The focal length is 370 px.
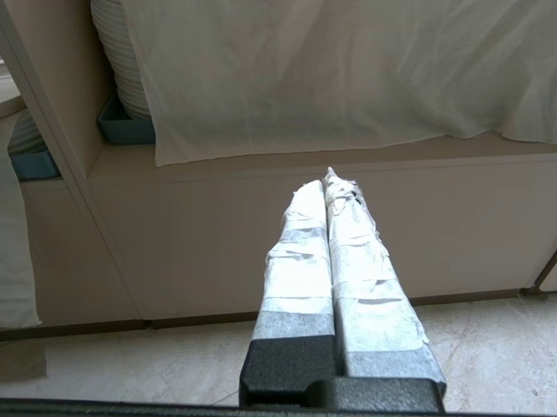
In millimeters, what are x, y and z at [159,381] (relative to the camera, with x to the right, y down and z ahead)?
(-233, 339, 728)

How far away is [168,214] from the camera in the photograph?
58.6cm

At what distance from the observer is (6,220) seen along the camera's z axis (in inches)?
21.75

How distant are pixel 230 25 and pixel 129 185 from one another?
10.41 inches

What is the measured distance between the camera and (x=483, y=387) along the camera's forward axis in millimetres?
689

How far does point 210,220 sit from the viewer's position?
23.57 inches

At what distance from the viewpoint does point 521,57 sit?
1.742 ft

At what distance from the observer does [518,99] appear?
0.554m

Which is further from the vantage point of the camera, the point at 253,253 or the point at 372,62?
the point at 253,253

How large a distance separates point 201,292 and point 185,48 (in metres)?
0.432

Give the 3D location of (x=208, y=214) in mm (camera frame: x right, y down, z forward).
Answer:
(-111, 10, 591)

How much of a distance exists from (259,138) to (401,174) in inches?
8.96

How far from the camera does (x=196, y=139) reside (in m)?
0.571

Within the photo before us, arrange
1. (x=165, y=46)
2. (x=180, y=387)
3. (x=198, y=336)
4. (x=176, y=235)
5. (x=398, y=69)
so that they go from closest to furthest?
(x=165, y=46) → (x=398, y=69) → (x=176, y=235) → (x=180, y=387) → (x=198, y=336)

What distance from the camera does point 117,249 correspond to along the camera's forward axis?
628mm

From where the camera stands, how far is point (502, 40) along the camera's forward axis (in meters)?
0.524

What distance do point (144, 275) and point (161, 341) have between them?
19.3cm

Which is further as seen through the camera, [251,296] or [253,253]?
[251,296]

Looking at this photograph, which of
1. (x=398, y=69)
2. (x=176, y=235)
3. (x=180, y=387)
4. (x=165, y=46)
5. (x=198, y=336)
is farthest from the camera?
(x=198, y=336)

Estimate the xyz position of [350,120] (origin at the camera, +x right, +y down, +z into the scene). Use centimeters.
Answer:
(11.2, -13.7, 57.2)

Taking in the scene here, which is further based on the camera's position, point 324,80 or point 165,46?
point 324,80

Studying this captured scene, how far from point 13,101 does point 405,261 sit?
0.673m

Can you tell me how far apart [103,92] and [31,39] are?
0.599 feet
